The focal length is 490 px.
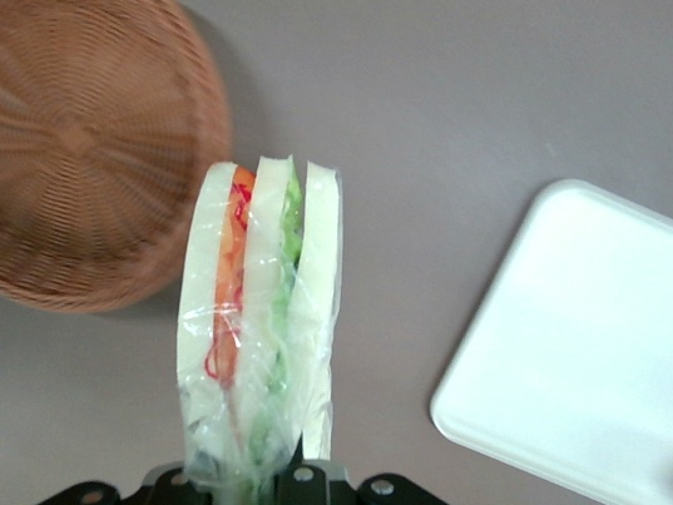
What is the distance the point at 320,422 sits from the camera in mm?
134

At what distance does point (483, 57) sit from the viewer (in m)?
0.415

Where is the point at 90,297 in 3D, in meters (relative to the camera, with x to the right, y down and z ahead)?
(-0.214, 0.039, 0.415)

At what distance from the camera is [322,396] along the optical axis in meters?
0.134

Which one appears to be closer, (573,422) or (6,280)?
(6,280)

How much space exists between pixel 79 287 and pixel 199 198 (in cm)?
33.4

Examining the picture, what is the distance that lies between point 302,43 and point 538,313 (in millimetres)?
320

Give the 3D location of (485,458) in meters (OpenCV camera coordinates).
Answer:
(0.149, 0.206, 0.482)

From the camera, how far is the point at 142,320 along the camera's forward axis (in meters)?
0.471

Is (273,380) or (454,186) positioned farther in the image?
(454,186)

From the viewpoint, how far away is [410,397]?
0.474 m

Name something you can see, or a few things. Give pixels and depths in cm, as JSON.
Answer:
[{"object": "basket", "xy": [58, 127], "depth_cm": 42.5}, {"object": "sandwich", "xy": [261, 291], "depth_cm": 13.0}]

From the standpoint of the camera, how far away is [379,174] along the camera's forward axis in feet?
1.431

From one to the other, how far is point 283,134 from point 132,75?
13.7cm

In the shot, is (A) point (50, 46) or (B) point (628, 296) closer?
(A) point (50, 46)

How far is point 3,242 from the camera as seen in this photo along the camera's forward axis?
17.16 inches

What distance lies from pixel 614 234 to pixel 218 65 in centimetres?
37.8

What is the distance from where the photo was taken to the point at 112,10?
400mm
